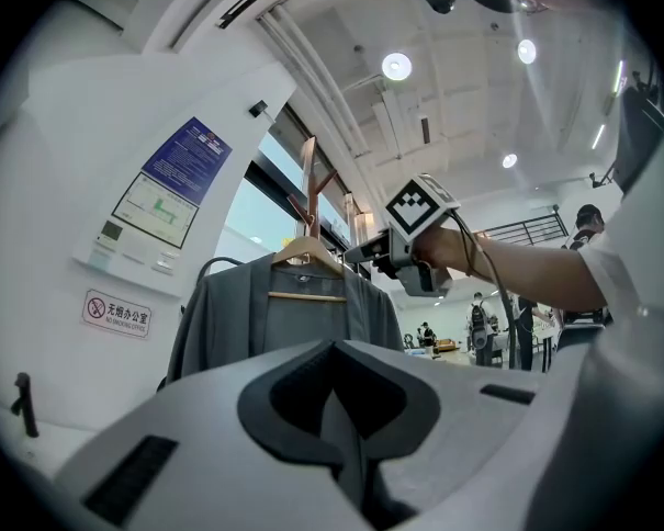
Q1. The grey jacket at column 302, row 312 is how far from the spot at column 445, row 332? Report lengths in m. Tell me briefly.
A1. ~7.06 meters

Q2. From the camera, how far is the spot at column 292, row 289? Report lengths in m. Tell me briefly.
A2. Roughly 0.35 meters.

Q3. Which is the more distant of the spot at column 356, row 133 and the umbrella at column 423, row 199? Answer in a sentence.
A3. I can't tell, because I don't see any umbrella.

